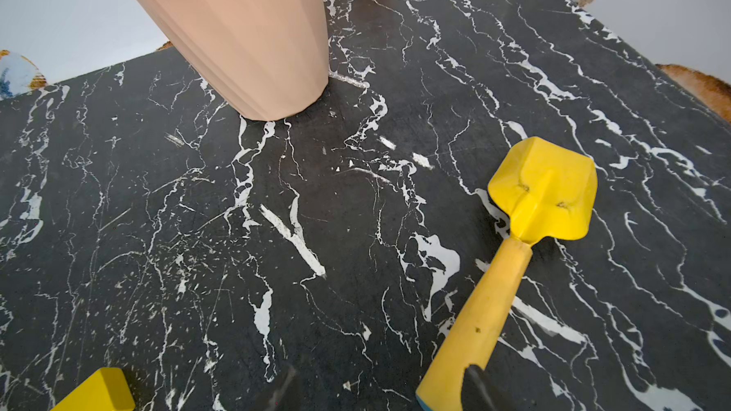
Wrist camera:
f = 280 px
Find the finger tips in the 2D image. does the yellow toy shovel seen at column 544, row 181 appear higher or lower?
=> The yellow toy shovel seen at column 544, row 181 is higher in the 2D image.
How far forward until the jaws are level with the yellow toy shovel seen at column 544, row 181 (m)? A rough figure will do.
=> Around 0.11 meters forward.
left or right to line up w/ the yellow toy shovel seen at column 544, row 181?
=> The yellow toy shovel seen at column 544, row 181? right.
